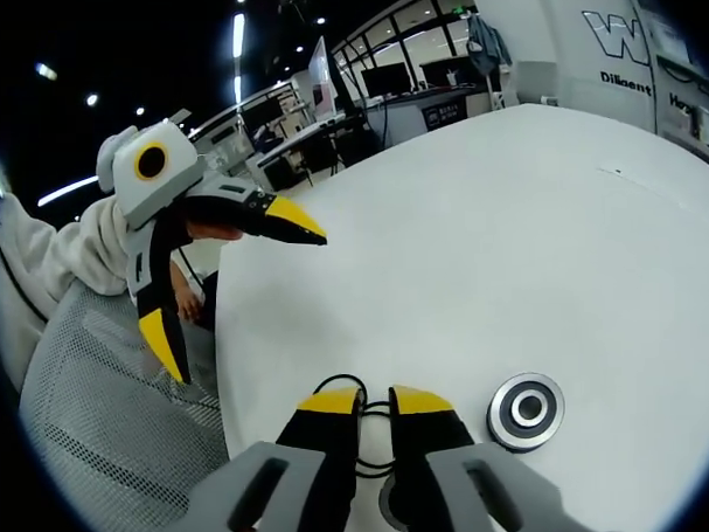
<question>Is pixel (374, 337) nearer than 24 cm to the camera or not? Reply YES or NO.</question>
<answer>YES</answer>
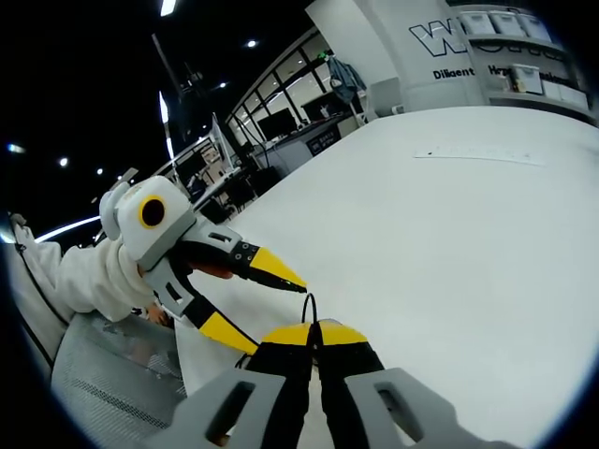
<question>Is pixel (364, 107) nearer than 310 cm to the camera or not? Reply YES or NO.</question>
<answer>YES</answer>
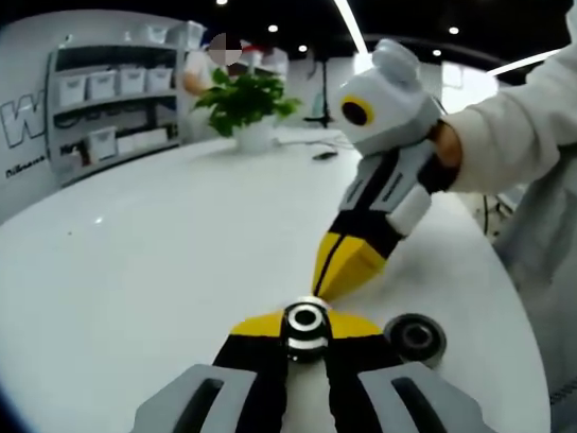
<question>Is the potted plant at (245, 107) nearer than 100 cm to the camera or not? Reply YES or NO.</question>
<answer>YES</answer>
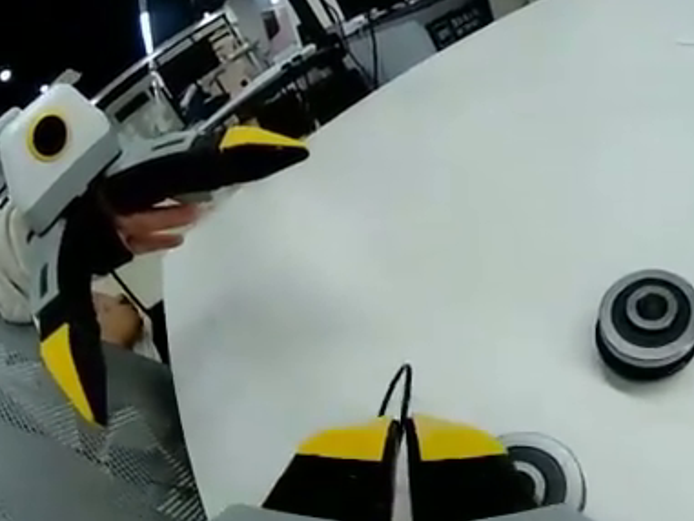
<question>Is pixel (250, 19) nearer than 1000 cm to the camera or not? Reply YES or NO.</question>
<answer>YES</answer>
